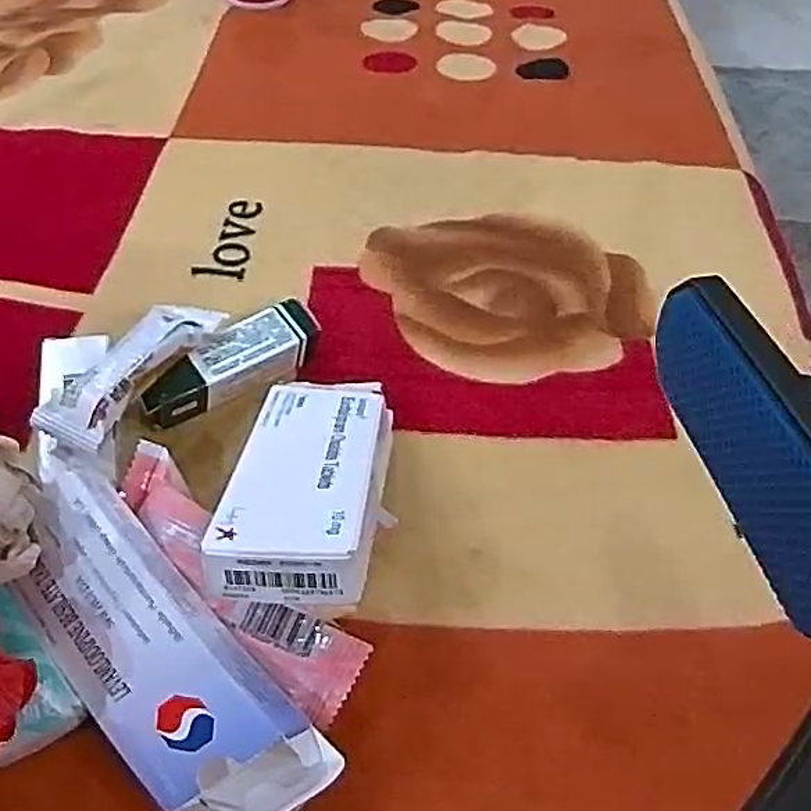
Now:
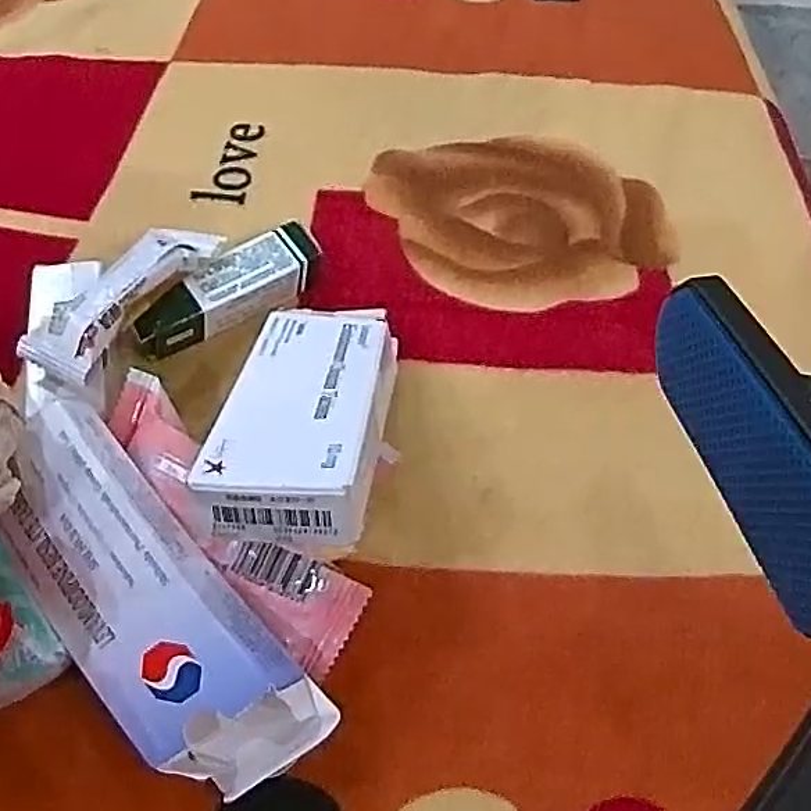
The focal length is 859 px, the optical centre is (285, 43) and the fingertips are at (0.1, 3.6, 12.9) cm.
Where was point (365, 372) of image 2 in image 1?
[364, 442]
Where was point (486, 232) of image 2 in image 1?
[476, 307]
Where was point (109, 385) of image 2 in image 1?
[119, 454]
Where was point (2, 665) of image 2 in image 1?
[24, 717]
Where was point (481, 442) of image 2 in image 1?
[473, 506]
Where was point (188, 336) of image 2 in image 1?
[192, 408]
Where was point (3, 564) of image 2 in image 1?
[21, 623]
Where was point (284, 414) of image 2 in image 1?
[288, 482]
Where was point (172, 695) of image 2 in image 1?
[186, 744]
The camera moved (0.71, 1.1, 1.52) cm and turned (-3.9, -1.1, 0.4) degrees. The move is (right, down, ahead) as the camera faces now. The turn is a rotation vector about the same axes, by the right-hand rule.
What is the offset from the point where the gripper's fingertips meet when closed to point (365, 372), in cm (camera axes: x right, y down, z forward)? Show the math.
In image 1: (364, 442)
Lens distortion: too large to triangulate
Depth ≈ 25.0 cm
Right of the camera ≈ 2.5 cm
Down from the camera ≈ 10.1 cm
From the fingertips = (right, down, depth) − fingertips = (2.5, 10.1, 25.0) − (0.1, 3.6, 12.9) = (2.4, 6.5, 12.1) cm
Between the fingers? no
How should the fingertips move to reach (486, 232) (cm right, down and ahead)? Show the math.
In image 1: (476, 307)
Lens distortion: too large to triangulate
Depth ≈ 35.3 cm
Right of the camera ≈ 8.6 cm
Down from the camera ≈ 8.1 cm
From the fingertips = (right, down, depth) − fingertips = (8.6, 8.1, 35.3) − (0.1, 3.6, 12.9) = (8.5, 4.5, 22.4) cm
Between the fingers? no
